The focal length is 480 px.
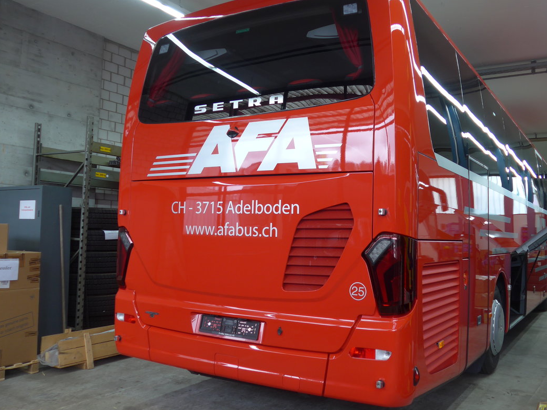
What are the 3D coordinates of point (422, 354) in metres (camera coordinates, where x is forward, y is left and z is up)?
(2.67, -0.84, -0.84)

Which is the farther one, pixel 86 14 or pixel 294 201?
pixel 86 14

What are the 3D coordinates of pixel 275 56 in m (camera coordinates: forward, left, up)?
(3.03, -0.01, 0.95)

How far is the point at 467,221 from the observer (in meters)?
3.53

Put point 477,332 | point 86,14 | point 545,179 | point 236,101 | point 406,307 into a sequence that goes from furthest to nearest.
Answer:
point 545,179, point 86,14, point 477,332, point 236,101, point 406,307

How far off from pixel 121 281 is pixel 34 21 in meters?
5.02

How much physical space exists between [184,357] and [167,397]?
110 centimetres

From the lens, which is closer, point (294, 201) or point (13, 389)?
point (294, 201)

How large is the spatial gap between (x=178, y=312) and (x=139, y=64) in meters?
1.90

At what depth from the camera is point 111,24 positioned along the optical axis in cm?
727

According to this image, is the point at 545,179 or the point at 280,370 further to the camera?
the point at 545,179

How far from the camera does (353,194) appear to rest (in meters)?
2.59

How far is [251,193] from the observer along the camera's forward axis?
2.93 metres

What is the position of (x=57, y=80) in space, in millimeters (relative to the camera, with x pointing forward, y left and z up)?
(6968, 3155, 1815)

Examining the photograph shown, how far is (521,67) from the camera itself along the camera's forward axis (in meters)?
8.84

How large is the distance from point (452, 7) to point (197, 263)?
5.89 m

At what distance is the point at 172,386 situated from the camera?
4.19 m

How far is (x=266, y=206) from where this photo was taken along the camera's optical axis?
2.87 meters

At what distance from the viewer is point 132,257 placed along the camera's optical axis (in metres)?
3.42

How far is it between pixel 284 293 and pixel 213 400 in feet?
5.17

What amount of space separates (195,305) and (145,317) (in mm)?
434

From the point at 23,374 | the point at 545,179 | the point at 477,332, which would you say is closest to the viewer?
the point at 477,332

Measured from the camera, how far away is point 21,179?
645cm
